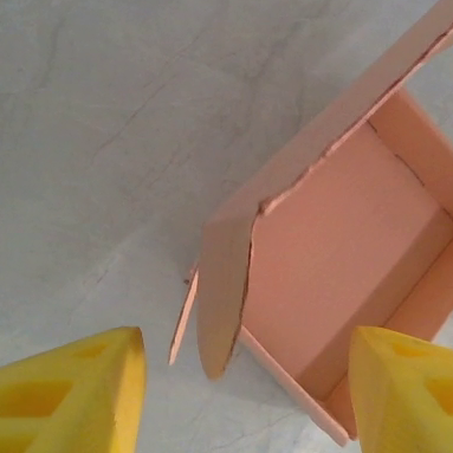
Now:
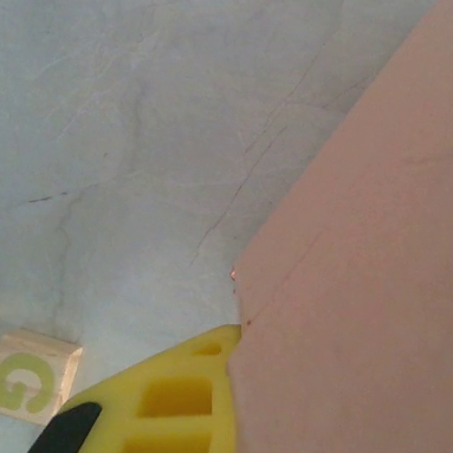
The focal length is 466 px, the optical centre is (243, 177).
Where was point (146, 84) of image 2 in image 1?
[64, 19]
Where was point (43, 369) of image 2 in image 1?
out of view
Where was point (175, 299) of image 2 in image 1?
[68, 197]
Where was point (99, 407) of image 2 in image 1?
on the gripper
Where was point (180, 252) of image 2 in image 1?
[77, 159]
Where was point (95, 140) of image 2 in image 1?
[11, 56]
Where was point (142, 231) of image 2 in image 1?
[45, 137]
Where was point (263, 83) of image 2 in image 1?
[163, 38]
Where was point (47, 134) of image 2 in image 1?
out of view
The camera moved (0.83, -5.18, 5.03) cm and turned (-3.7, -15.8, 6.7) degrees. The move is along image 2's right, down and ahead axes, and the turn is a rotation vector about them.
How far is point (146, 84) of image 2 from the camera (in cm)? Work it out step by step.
Same point in image 1: (64, 19)
Lens distortion: small
Corrected for the turn = (64, 19) rotated by (3.7, 15.8, -6.7) degrees = (180, 11)
Parallax in y = 11 − 84 = -73 px
Pixels from centre = 11 − 177 = -166 px
Depth = (focal length × move down − pixels from centre × move ahead) / parallax = (466 × (-5.18) − (-166) × 5.03) / (-73) = (-2413.88 − (-834.98)) / (-73) = -1578.9 / (-73) = 21.6 cm
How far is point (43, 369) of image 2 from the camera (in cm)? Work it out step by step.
Same point in image 1: out of view, so can't triangulate
Estimated depth ≈ 18.2 cm
